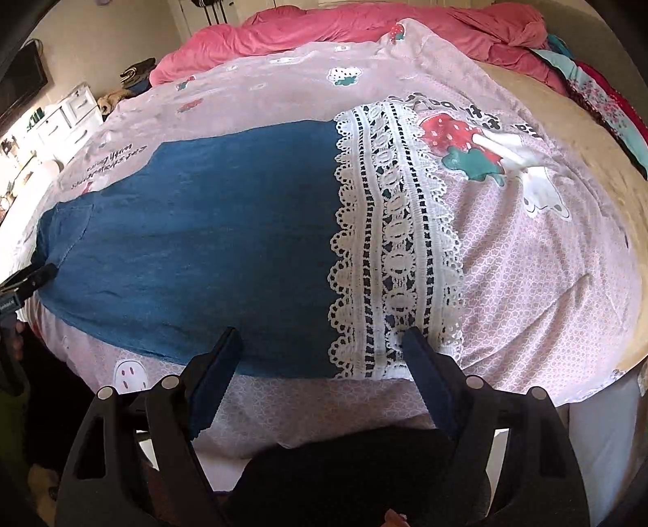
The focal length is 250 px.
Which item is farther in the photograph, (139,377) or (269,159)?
(269,159)

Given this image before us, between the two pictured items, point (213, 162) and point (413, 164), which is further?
point (213, 162)

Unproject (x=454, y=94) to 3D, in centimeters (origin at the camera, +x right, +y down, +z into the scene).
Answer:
(17.9, -23.2, 24.9)

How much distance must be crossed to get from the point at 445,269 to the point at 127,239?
23.5 centimetres

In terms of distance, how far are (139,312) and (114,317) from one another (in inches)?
1.15

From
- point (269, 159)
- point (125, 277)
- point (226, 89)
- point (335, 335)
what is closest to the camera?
point (335, 335)

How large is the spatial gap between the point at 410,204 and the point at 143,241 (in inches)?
7.65

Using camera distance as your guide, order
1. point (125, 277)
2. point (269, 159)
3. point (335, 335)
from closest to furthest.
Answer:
point (335, 335), point (125, 277), point (269, 159)

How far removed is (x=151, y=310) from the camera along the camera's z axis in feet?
0.428

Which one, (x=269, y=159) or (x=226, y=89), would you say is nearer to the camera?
(x=269, y=159)

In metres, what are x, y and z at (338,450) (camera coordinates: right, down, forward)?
(0.008, 0.095, 0.100)

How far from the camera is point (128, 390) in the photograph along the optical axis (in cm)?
12.6

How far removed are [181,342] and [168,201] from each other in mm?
129

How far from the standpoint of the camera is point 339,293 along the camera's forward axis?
123 millimetres

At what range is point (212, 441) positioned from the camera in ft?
0.377

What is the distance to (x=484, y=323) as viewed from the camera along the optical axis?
0.109 metres

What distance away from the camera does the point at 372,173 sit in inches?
6.05

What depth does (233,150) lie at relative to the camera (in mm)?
210

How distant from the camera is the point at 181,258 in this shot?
0.479 ft

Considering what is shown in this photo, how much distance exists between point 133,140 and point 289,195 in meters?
0.429

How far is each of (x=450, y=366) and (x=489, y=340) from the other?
0.051 meters

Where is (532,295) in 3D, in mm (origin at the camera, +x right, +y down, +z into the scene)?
(124, 18, 110)

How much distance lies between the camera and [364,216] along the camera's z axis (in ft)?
0.462
